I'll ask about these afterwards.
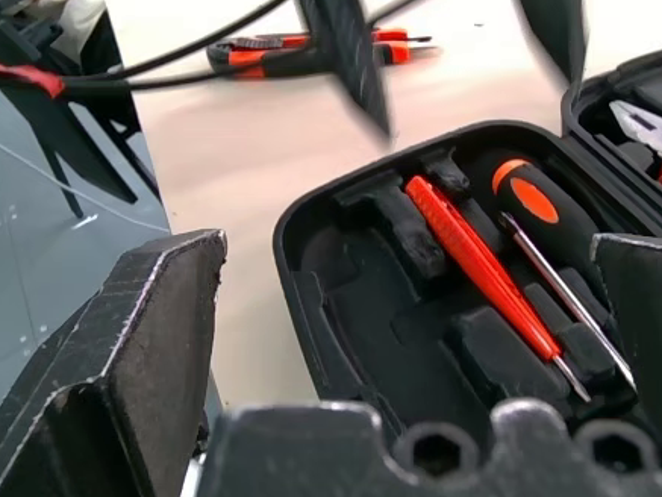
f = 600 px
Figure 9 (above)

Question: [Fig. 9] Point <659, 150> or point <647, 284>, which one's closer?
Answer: That would be point <647, 284>.

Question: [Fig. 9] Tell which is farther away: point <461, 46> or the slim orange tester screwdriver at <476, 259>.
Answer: Probably point <461, 46>.

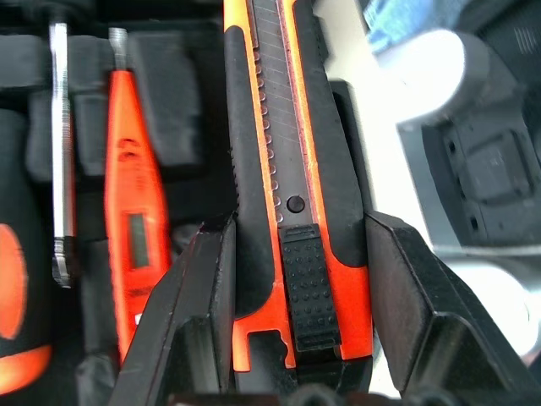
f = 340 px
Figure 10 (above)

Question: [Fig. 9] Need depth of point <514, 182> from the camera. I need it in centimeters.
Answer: Depth: 25.8 cm.

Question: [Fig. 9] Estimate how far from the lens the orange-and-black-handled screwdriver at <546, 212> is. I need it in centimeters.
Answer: Somewhere near 24.4 cm.

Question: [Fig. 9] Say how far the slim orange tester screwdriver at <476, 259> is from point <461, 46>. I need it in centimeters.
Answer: The distance is about 20.8 cm.

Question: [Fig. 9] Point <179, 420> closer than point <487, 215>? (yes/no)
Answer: Yes.

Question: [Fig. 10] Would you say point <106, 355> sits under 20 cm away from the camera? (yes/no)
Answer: Yes.

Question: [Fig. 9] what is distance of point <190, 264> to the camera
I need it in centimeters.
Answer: The camera is 8.5 cm from point <190, 264>.

